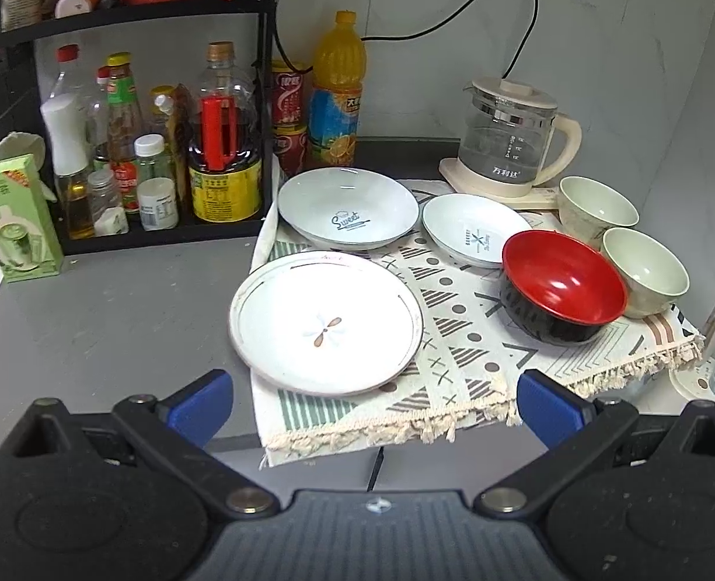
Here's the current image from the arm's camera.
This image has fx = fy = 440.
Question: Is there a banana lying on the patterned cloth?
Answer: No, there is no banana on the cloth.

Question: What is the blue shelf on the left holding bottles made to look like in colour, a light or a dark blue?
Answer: Neither; the shelf is black.

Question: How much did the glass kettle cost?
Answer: Can't tell from the photo.

Question: Tell me the distance from the viewpoint to the large white plate near column 325, row 320. Use cm. Answer in a sentence.
Answer: Its depth is about 46.9 centimetres.

Question: How far from the patterned cloth near column 468, row 352 is the smaller white plate near column 471, row 229? Use cm. Tell me briefly.
Answer: Around 24.4 centimetres.

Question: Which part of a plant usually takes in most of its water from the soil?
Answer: The roots take in most of a plant's water.

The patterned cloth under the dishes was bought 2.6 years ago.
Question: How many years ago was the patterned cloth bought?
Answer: 2.6 years ago

